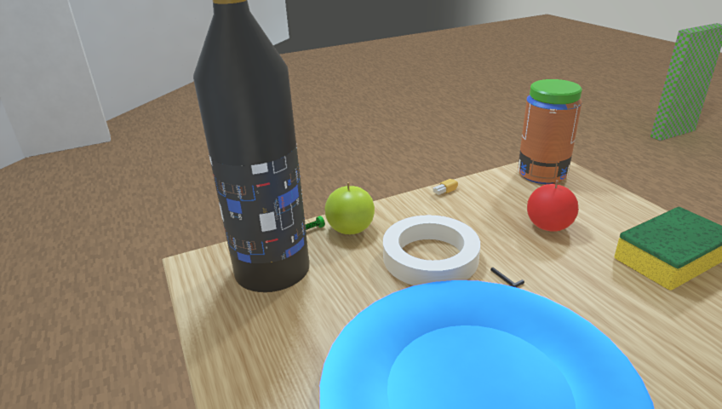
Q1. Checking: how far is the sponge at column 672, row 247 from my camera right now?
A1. approximately 55.0 centimetres

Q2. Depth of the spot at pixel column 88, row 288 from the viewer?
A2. approximately 198.8 centimetres

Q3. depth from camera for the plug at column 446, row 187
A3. approximately 73.2 centimetres

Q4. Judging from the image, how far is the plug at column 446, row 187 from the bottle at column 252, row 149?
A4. approximately 33.7 centimetres

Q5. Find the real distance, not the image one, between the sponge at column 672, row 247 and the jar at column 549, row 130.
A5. approximately 22.5 centimetres

